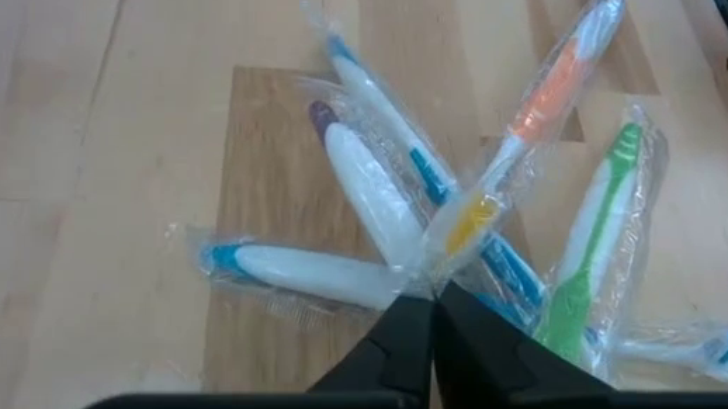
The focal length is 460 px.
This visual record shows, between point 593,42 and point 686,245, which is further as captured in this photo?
point 593,42

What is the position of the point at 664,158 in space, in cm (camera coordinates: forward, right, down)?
(17.4, 12.0, -1.9)

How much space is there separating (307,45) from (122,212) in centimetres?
8.9

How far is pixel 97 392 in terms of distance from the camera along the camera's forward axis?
118 mm

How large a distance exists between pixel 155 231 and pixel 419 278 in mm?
81

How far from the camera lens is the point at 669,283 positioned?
0.491 ft

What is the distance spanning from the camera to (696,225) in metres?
0.161

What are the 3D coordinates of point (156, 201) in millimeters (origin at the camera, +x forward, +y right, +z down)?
(143, -63, -1)

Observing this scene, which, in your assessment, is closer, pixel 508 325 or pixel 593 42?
pixel 508 325

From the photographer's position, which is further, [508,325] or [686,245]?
[686,245]

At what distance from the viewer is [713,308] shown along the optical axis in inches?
5.80

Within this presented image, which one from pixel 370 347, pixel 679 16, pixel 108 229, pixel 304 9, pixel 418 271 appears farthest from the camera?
pixel 679 16

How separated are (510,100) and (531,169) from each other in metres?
0.031

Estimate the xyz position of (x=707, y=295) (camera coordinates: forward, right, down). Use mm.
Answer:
(149, 119, 32)

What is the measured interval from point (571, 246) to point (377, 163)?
64 mm

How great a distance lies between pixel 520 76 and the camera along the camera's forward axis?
0.183 meters

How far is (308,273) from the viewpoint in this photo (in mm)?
129

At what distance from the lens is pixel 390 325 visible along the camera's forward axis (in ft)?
0.256

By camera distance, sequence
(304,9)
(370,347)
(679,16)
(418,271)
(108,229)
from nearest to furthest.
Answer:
1. (370,347)
2. (418,271)
3. (108,229)
4. (304,9)
5. (679,16)

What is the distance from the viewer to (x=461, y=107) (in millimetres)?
173

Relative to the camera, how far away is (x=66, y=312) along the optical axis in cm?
12.6

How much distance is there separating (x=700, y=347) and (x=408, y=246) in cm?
10.4

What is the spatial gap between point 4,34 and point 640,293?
23.3 cm
